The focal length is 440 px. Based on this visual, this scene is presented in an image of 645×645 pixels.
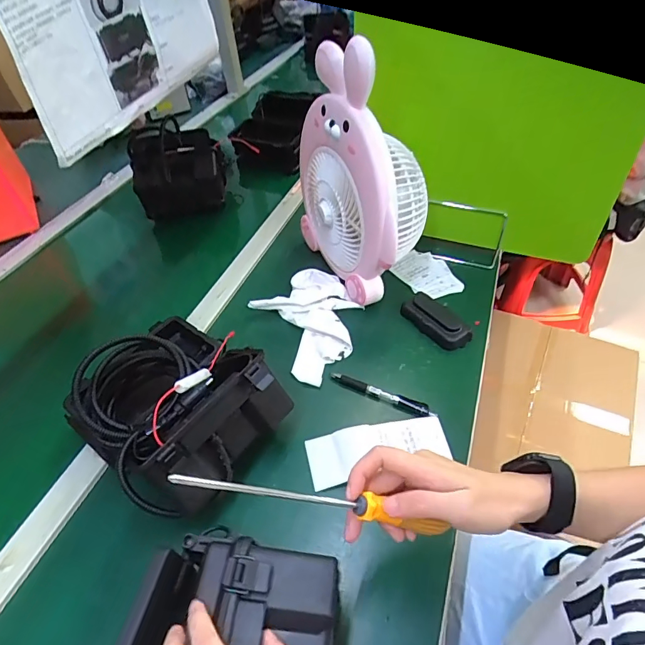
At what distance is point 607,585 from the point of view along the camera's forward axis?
0.291m

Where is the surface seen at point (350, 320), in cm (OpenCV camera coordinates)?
(4.2, -0.2, 64.1)

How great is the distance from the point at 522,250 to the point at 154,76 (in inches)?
23.43

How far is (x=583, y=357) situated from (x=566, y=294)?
52.1cm

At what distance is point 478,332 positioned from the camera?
2.016ft

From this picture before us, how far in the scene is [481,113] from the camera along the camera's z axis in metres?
0.467

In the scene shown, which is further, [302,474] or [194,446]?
[302,474]

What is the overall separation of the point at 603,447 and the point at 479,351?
0.605 metres

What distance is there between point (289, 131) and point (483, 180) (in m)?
0.495

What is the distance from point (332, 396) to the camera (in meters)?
0.569

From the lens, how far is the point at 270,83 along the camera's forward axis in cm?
162.1

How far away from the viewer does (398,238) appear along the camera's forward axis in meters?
0.591

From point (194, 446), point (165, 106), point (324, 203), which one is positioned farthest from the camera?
point (165, 106)

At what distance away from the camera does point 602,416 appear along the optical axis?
1.012m

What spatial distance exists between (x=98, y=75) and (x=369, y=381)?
464mm

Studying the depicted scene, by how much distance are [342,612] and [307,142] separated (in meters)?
0.600

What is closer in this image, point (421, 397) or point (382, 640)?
point (382, 640)

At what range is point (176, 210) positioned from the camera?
0.878 meters

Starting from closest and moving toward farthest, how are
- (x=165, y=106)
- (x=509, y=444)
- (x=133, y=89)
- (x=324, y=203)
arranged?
(x=133, y=89), (x=324, y=203), (x=509, y=444), (x=165, y=106)

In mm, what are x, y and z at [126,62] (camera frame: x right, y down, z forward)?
(-219, -290, 489)

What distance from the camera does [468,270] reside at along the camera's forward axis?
711 millimetres

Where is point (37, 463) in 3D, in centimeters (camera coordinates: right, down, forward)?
(-64.2, 31.8, 98.5)

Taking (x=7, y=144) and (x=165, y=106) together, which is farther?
(x=165, y=106)
